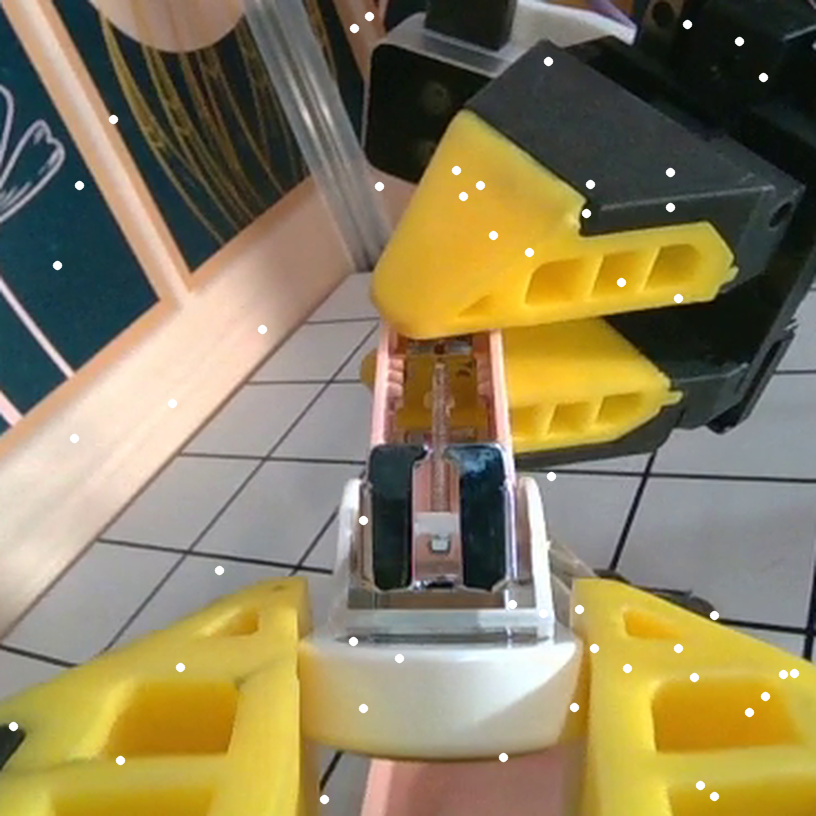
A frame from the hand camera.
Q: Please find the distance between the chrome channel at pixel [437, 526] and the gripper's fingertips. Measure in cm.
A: 1.3 cm.
